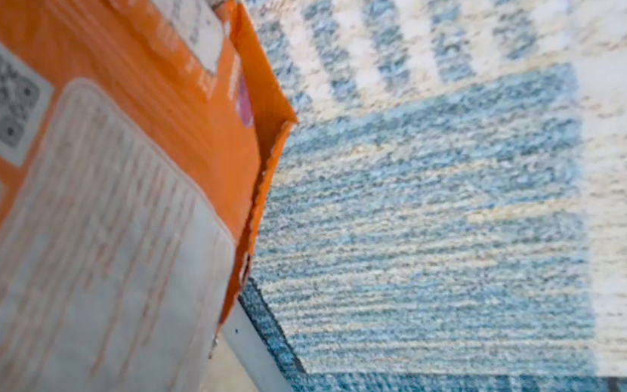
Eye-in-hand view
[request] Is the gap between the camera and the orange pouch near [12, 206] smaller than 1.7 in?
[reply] no
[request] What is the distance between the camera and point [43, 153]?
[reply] 57 mm
